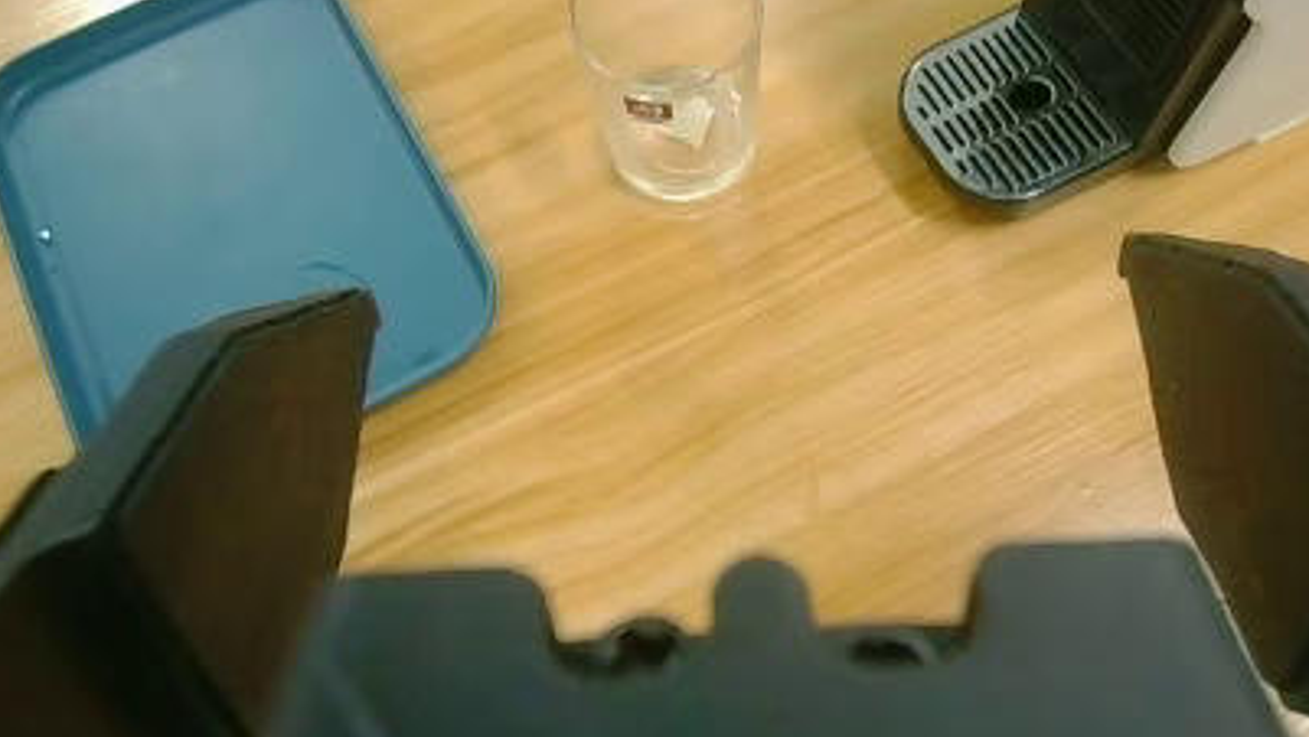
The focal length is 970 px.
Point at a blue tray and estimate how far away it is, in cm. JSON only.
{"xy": [204, 154], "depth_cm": 43.0}
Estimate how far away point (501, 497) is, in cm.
37.5
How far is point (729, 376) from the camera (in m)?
0.39
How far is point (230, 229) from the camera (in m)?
0.42
